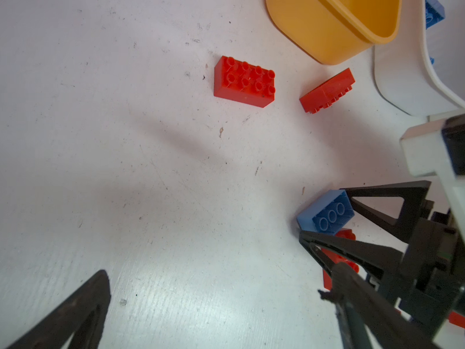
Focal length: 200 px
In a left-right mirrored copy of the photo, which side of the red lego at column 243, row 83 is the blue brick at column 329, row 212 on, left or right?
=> left
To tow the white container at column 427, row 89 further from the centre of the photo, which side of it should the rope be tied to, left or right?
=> right
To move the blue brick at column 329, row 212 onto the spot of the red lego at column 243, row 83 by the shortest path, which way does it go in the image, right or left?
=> left
